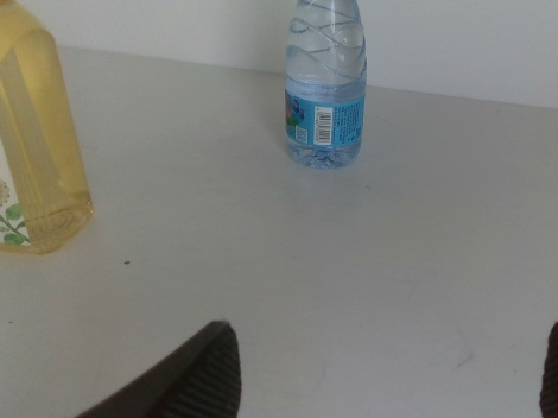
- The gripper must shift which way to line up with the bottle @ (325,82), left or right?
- Left.
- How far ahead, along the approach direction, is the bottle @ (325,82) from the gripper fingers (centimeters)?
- Approx. 31.0 cm.
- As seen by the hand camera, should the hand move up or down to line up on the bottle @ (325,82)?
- Up.
